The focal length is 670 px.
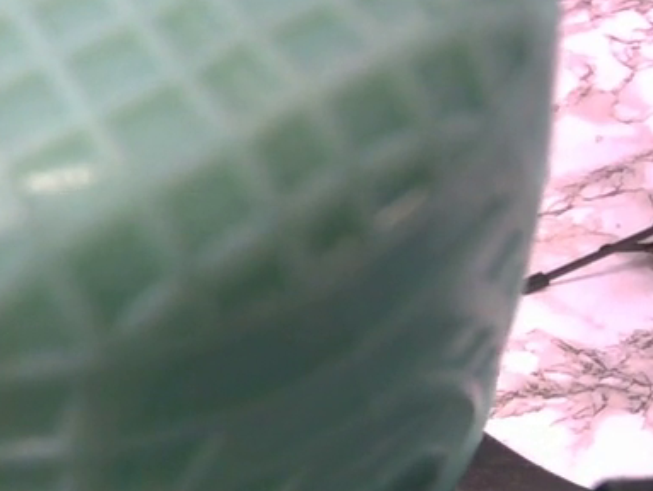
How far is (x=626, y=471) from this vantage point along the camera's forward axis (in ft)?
1.456

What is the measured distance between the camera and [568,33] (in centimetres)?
63.4

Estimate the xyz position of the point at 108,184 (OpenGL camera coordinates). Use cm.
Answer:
(-1.5, 0.4, -4.5)

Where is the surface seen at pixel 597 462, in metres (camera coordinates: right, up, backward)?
(0.183, -0.147, -0.449)

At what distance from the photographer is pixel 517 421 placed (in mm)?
468

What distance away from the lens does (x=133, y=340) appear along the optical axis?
45 mm

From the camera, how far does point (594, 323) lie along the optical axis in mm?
496

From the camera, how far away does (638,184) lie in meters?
0.548

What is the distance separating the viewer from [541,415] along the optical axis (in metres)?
0.469

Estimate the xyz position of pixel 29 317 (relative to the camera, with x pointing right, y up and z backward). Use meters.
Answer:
(-0.020, -0.005, -0.044)

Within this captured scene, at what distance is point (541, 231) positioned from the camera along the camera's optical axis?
0.538 m

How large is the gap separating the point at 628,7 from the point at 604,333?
1.090 ft

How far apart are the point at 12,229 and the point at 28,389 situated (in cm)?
1.1

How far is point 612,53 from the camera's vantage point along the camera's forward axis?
61.5 cm
